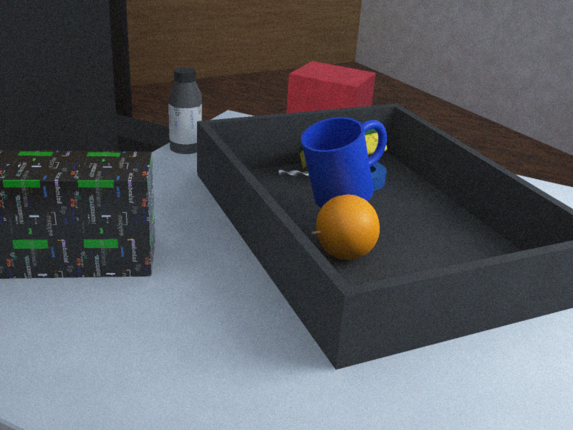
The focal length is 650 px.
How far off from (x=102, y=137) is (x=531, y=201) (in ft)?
2.593

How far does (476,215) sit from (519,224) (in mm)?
73

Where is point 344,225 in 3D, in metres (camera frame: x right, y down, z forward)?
(0.058, 0.010, 0.647)

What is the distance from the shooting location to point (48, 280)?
626mm

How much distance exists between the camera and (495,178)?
2.468 feet

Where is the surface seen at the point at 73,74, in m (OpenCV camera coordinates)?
(-0.357, -0.235, 1.082)

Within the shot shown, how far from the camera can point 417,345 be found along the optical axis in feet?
1.867

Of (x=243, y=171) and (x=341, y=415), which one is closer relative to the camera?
(x=341, y=415)

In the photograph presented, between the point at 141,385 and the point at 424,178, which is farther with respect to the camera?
the point at 424,178

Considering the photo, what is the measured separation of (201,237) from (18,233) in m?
0.193

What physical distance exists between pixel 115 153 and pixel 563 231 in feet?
1.524

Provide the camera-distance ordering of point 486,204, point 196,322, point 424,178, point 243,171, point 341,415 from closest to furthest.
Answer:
point 341,415 → point 196,322 → point 243,171 → point 486,204 → point 424,178

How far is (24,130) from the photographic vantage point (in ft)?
3.330

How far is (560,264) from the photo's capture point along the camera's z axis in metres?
0.599

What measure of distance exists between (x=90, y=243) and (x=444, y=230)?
0.399 m

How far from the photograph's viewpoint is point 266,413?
49.3 centimetres

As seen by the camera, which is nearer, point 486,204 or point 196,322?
point 196,322

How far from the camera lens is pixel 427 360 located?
558mm

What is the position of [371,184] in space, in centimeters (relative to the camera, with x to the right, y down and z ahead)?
(9.4, -3.4, 71.8)

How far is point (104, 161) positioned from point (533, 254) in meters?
0.409

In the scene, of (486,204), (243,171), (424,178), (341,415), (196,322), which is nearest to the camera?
(341,415)

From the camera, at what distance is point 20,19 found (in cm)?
95.2

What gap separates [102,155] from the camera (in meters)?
0.636
